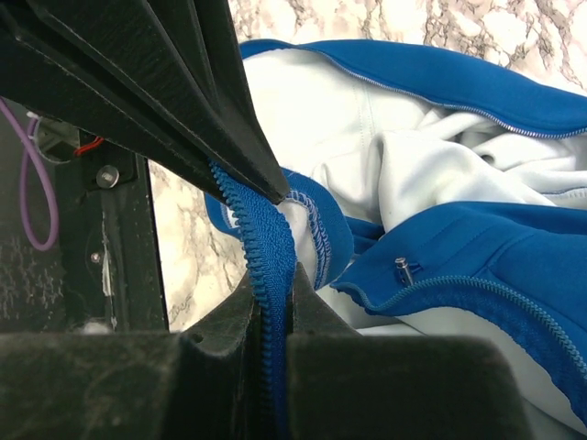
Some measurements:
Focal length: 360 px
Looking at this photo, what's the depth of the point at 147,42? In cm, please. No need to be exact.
7 centimetres
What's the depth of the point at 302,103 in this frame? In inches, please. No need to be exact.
17 inches
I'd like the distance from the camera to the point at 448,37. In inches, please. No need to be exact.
17 inches
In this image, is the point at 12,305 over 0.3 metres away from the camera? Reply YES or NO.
YES
